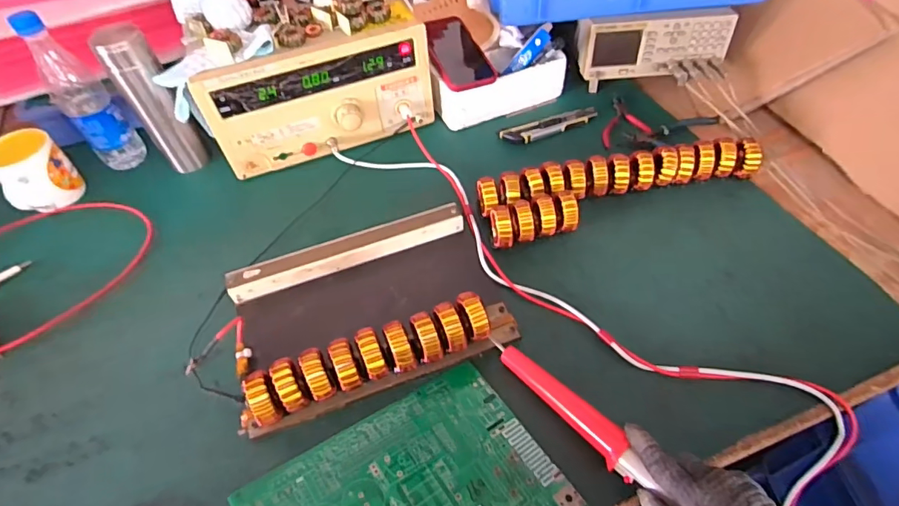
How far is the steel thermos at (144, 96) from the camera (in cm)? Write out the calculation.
Edge pixels: (106, 26), (194, 171)
True size parallel to the image plane ≈ 24.2 cm
Size in pixels = √((194 − 106)² + (171 − 26)²) = 170 px
Focal length ≈ 480 px
Distance = focal length × true size / size in pixels = 480 × 24.2 / 170 = 68.3 cm
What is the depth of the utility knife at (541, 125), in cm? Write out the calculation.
Edge pixels: (500, 139), (597, 113)
True size parallel to the image plane ≈ 16.0 cm
Size in pixels = √((597 − 500)² + (139 − 113)²) = 100 px
Distance = focal length × true size / size in pixels = 480 × 16.0 / 100 = 76.8 cm
